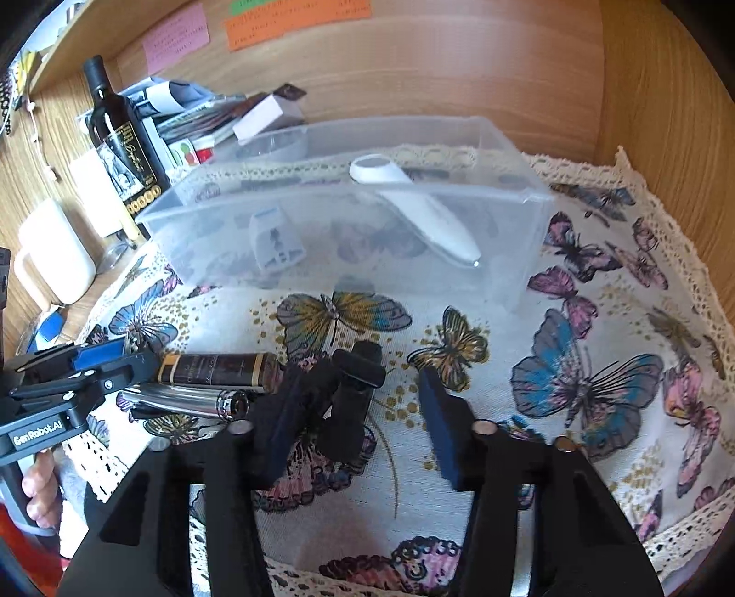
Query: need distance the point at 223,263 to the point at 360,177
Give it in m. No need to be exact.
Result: I'd say 0.13 meters.
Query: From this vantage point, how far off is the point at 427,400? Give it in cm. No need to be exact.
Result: 10 centimeters.
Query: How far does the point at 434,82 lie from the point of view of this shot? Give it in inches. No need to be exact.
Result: Depth: 11 inches.
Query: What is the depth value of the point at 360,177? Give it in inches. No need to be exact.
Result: Looks like 9 inches.
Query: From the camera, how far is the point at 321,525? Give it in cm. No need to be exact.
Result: Roughly 9 centimeters from the viewpoint.
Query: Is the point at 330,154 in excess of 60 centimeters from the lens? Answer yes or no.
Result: no
